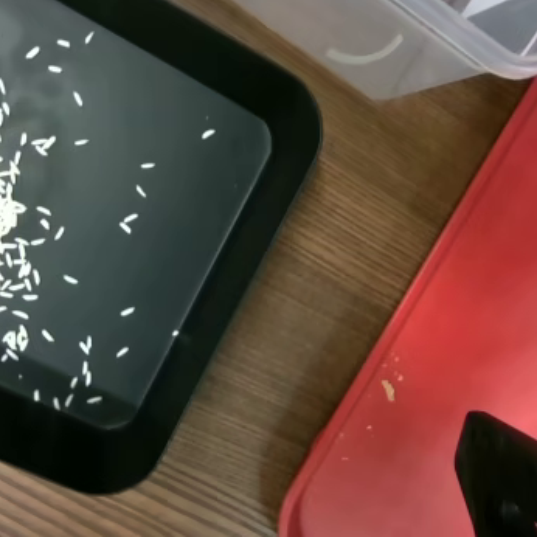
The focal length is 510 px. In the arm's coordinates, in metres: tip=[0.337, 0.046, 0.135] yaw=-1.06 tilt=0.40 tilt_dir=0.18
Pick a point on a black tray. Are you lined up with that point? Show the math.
Black tray: pixel (160, 64)
Spot straight below the gripper: (173, 307)
Offset right in the image ≈ -0.007 m
Offset up in the image ≈ 0.110 m
Image right, in the arm's axes = (cos(yaw), sin(yaw)) = (cos(-1.06), sin(-1.06)) = (0.489, -0.872)
Image up, in the arm's axes = (-sin(yaw), cos(yaw)) = (0.872, 0.489)
Move = offset right × image right + offset up × image up = -0.007 × (0.489, -0.872) + 0.110 × (0.872, 0.489) = (0.092, 0.060) m
Target = tip + move = (0.337, 0.046) + (0.092, 0.060) = (0.429, 0.106) m
Length of the move = √(0.092² + 0.060²) = 0.110 m
Lined up (within 0.02 m)? 0.110 ≥ 0.02, so no
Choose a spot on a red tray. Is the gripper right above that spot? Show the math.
Red tray: pixel (477, 349)
Spot straight below the gripper: (173, 307)
Offset right in the image ≈ 0.159 m
Offset up in the image ≈ -0.025 m
Image right, in the arm's axes = (cos(yaw), sin(yaw)) = (cos(-1.06), sin(-1.06)) = (0.489, -0.872)
Image up, in the arm's axes = (-sin(yaw), cos(yaw)) = (0.872, 0.489)
Move = offset right × image right + offset up × image up = 0.159 × (0.489, -0.872) + (-0.025) × (0.872, 0.489) = (0.056, -0.151) m
Target = tip + move = (0.337, 0.046) + (0.056, -0.151) = (0.393, -0.105) m
Length of the move = √(0.056² + (-0.151)²) = 0.161 m
Lined up (within 0.02 m)? 0.161 ≥ 0.02, so no
